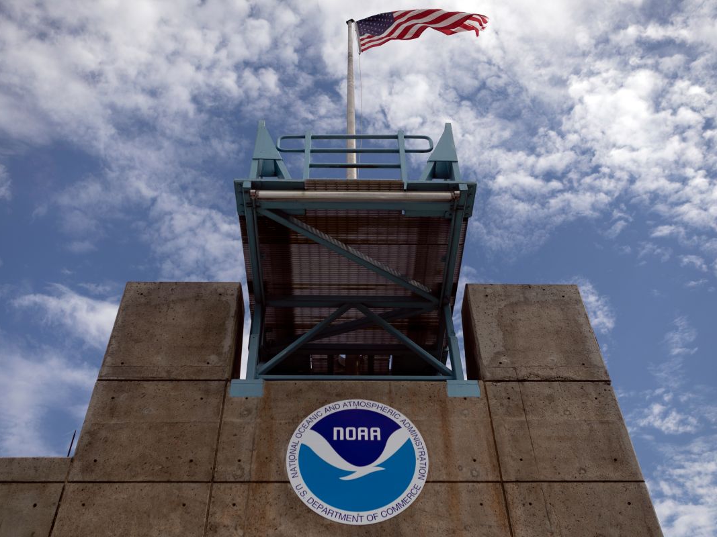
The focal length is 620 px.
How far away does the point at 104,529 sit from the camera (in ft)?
25.2

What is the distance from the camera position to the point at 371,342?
41.8ft

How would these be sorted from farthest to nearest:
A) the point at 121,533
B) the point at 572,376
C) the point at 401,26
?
the point at 401,26, the point at 572,376, the point at 121,533

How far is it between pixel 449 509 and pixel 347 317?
15.9 ft

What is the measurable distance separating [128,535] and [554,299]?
24.0ft

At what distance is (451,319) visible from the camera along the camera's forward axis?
434 inches

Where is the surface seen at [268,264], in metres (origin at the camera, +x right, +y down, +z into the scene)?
(-1.57, -0.08, 10.74)

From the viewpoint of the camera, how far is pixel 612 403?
9073 mm

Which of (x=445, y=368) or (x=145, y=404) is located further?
(x=445, y=368)

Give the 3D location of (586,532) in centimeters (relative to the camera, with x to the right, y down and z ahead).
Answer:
(288, 335, 779)

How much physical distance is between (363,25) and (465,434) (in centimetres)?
1135

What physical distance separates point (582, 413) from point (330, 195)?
16.1 ft

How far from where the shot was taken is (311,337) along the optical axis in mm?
10771

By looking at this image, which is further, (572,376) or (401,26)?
(401,26)

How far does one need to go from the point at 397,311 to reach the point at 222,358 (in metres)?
3.55

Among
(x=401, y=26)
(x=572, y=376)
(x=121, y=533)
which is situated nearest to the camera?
(x=121, y=533)

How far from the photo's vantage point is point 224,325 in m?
9.82

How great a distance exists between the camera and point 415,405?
8.93 meters

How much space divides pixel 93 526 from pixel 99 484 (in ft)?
1.76

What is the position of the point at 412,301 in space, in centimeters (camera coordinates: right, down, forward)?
(100, 61, 1147)

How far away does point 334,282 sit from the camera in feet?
36.4

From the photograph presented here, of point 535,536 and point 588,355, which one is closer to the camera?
point 535,536

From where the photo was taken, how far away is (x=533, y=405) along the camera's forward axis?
900 centimetres
